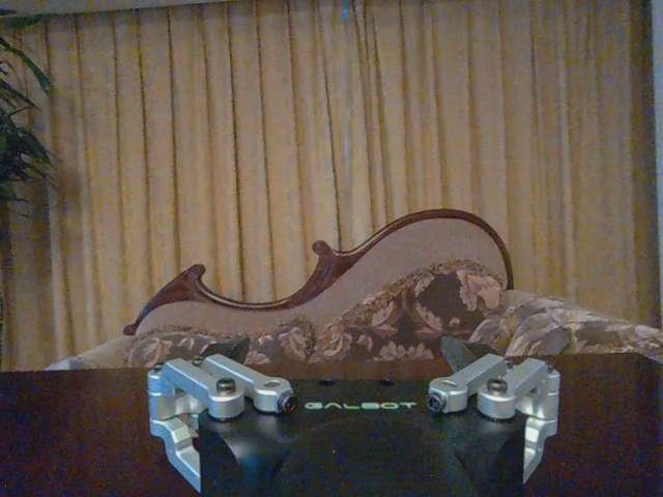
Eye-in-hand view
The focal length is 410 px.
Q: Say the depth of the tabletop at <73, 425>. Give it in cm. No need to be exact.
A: around 42 centimetres
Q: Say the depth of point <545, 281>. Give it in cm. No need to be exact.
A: around 225 centimetres
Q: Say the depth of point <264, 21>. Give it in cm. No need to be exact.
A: around 224 centimetres
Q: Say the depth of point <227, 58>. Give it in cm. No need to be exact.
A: around 226 centimetres
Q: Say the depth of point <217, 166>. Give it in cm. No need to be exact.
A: around 228 centimetres
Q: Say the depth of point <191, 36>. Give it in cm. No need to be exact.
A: around 227 centimetres
